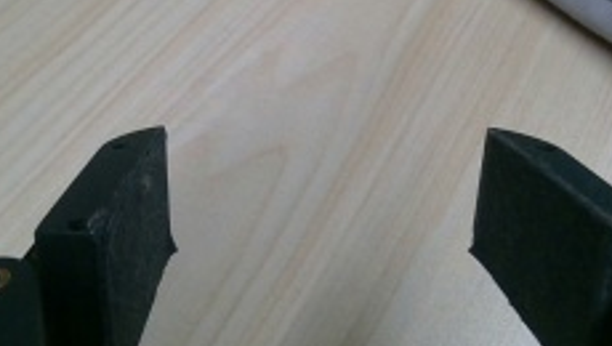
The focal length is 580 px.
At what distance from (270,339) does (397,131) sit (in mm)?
71

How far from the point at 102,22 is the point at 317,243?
0.106 metres

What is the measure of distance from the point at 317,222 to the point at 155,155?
0.075m

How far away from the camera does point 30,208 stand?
0.525 feet

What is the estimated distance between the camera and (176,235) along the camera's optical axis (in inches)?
6.24

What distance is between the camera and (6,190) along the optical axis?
0.162 metres

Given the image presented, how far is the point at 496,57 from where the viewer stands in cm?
19.1

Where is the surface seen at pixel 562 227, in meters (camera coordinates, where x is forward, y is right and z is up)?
(0.082, 0.035, -0.007)

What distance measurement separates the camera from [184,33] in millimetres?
191

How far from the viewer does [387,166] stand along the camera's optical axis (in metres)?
0.171

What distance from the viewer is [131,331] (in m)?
0.081

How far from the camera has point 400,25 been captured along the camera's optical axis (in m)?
0.196

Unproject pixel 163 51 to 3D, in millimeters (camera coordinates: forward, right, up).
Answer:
(186, -47, 40)

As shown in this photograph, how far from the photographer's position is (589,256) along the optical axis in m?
0.077

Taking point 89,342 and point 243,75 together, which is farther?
point 243,75

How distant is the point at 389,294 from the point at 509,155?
6.9 cm

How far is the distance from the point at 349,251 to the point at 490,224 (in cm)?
6.1

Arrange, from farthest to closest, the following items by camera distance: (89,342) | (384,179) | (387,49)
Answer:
(387,49), (384,179), (89,342)

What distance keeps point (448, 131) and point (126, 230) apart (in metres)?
0.121

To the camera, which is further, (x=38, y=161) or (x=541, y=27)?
(x=541, y=27)

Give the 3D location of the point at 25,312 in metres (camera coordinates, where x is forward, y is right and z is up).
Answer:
(0.061, -0.030, -0.015)

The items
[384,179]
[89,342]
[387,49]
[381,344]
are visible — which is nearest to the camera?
[89,342]
